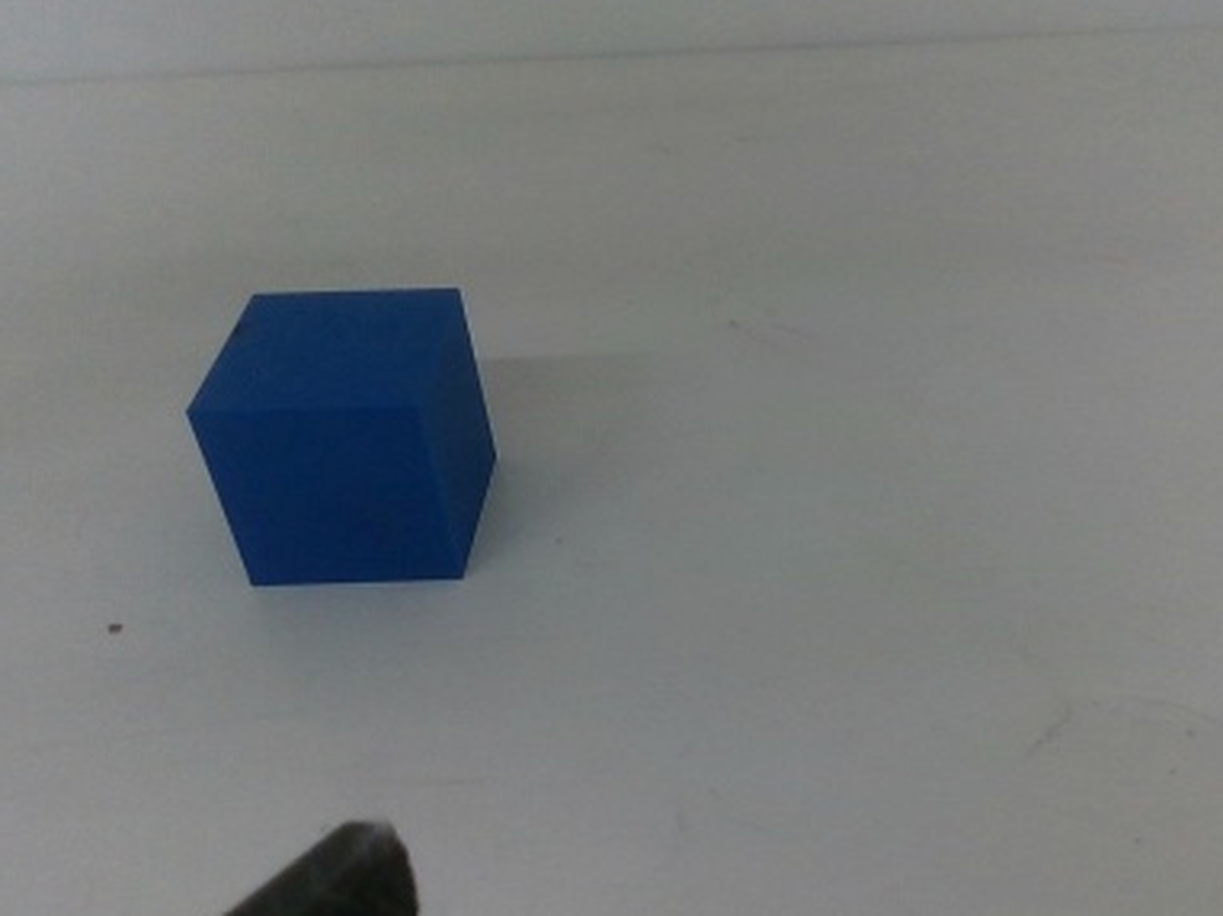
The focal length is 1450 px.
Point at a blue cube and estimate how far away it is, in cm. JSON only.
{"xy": [337, 411], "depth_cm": 31.6}
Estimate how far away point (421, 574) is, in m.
0.349
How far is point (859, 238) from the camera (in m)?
0.473
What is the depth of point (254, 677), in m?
0.328
